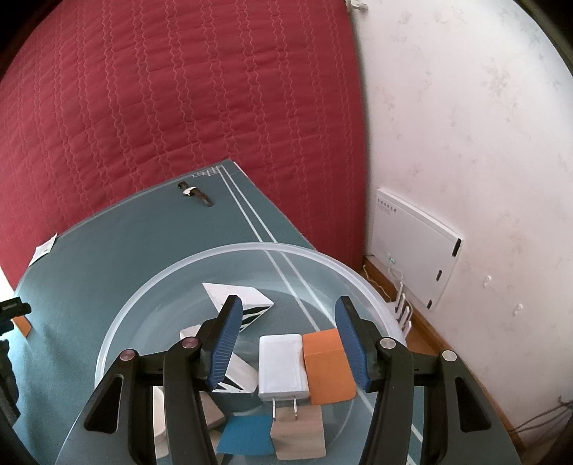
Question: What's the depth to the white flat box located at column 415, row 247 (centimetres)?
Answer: 68.0 centimetres

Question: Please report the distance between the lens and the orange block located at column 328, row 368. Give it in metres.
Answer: 0.112 metres

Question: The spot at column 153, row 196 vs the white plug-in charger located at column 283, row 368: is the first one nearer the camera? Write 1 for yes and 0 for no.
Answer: 0

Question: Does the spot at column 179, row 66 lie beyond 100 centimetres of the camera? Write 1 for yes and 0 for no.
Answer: 0

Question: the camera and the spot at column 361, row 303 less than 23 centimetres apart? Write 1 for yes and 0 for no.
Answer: 1

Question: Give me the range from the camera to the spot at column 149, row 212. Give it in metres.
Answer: 0.390 metres

